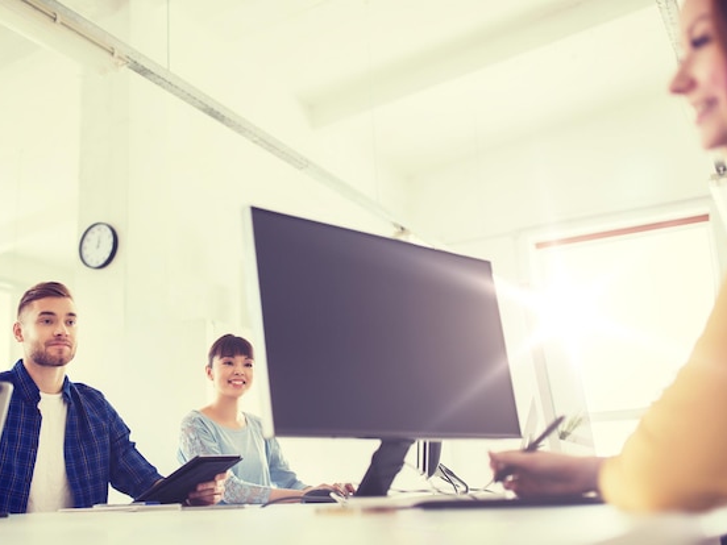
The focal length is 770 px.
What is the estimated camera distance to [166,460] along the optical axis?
3.68 meters

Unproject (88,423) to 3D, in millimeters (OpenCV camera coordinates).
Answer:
(-1007, 553, 2803)

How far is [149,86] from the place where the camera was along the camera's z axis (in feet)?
14.0

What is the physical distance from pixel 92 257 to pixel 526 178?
382 cm

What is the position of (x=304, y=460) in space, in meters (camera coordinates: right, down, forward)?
(-0.35, 1.11, 4.55)

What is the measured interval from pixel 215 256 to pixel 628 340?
3.39m

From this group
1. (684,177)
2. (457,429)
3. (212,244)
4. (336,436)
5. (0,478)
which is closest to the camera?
(336,436)

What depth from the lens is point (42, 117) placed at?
5426mm

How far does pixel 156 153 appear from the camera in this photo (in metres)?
4.20

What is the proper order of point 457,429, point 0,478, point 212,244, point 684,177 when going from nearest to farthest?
1. point 457,429
2. point 0,478
3. point 212,244
4. point 684,177

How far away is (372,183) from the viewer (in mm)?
6514

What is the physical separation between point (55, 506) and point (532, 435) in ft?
5.50

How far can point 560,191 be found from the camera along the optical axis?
20.8 ft

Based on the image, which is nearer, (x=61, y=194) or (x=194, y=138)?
(x=194, y=138)

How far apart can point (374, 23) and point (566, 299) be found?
2.84 m

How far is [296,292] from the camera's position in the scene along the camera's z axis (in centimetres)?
133

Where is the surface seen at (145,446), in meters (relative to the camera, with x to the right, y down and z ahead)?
(-1.08, 0.86, 3.79)

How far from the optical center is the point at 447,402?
1.50 metres

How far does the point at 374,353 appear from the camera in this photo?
4.61 ft

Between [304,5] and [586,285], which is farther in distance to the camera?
[586,285]

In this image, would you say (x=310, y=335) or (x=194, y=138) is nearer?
(x=310, y=335)

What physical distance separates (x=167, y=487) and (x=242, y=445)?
1329 mm

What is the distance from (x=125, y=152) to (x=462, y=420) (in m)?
3.10
